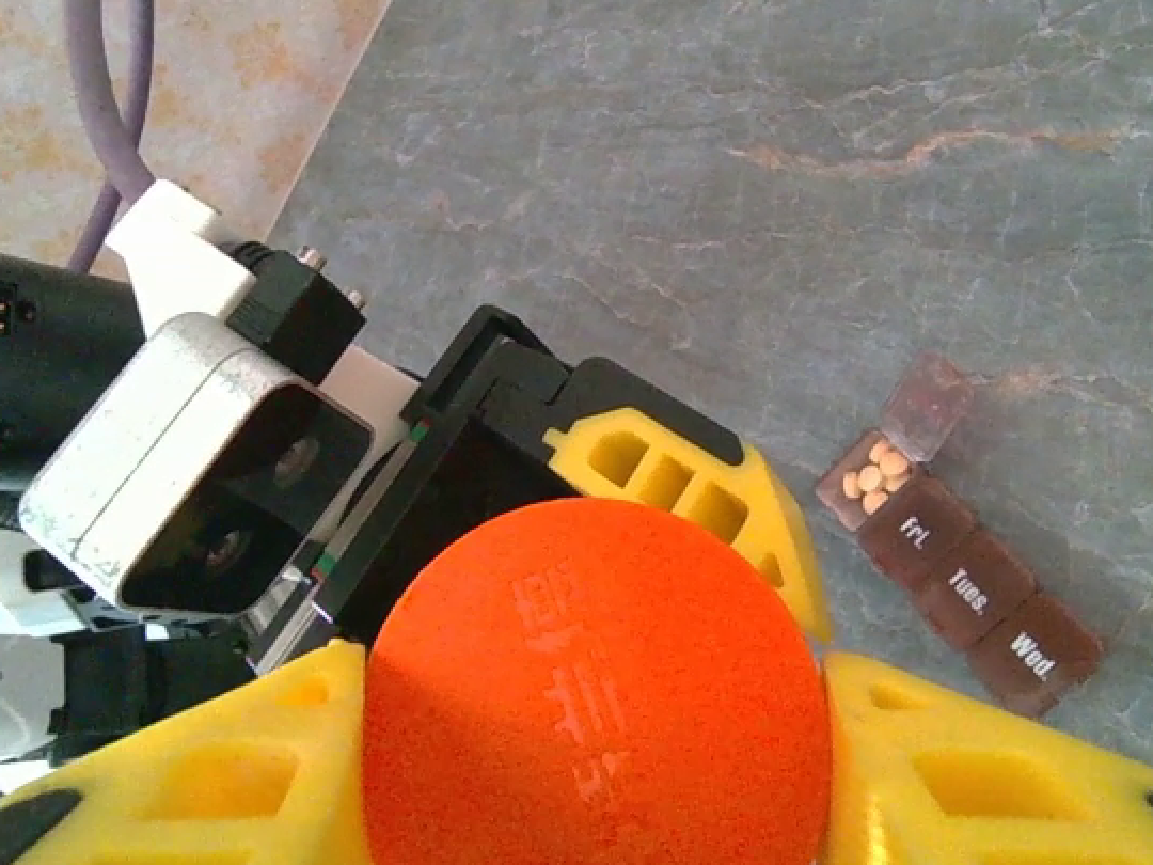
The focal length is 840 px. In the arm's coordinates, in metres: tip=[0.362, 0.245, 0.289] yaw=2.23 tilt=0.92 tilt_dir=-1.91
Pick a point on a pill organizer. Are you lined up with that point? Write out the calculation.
Pill organizer: at (964, 569)
Where the gripper would land if it went straight down: (612, 700)
Gap right in the image ≈ -0.018 m (measured parallel to the ground, though from here the point appears right of the landing spot)
Gap up in the image ≈ 0.027 m
Image right, in the arm's axes = (cos(yaw), sin(yaw)) = (cos(2.23), sin(2.23)) = (-0.612, 0.790)
Image up, in the arm's axes = (-sin(yaw), cos(yaw)) = (-0.790, -0.612)
Move = gap right × image right + gap up × image up = -0.018 × (-0.612, 0.790) + 0.027 × (-0.790, -0.612) = (-0.010, -0.031) m
New position = tip + move = (0.362, 0.245) + (-0.010, -0.031) = (0.352, 0.214) m
Distance to move = √((-0.010)² + (-0.031)²) = 0.033 m
Lined up (within 0.02 m)? 0.033 ≥ 0.02, so no
